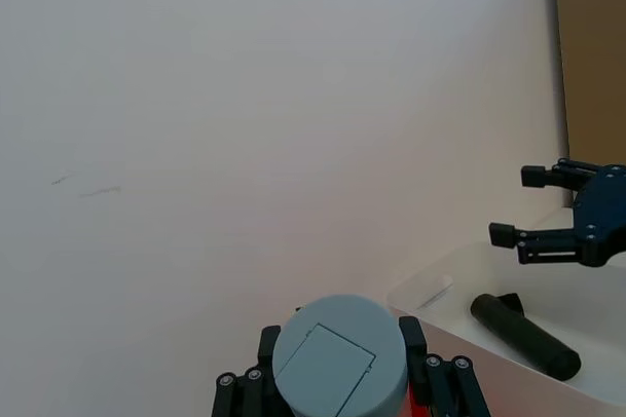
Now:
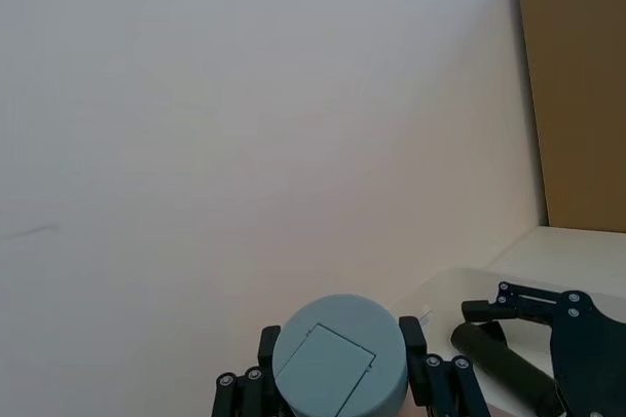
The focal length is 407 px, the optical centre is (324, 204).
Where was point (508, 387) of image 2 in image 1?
[522, 352]
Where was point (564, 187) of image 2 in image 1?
hidden
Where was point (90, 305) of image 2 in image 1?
[147, 259]
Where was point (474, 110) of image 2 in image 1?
[502, 91]
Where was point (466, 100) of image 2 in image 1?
[495, 80]
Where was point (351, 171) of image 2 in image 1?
[380, 146]
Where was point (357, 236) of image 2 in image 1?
[384, 209]
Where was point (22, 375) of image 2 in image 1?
[91, 315]
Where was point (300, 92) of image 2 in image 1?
[335, 71]
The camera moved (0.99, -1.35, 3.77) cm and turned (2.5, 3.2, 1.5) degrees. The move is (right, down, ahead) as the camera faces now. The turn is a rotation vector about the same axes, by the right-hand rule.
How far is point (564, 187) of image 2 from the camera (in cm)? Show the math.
Same point in image 1: hidden, so can't triangulate
Estimated depth: about 80.1 cm
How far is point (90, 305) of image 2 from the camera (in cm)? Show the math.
Same point in image 1: (147, 259)
Lens distortion: small
With the camera's turn undone = (147, 259) rotated by (-2.5, -3.2, -1.5) degrees = (120, 284)
Shift in x = 120 - 90 = 30 px
Pixels from centre = 120 - 324 = -204 px
Depth = (focal length * move right - pixels from centre * move ahead) / shift = (407 * 0.99 - (-204) * 3.77) / 30 = (402.93 - (-769.08)) / 30 = 1172.01 / 30 = 39.1 cm
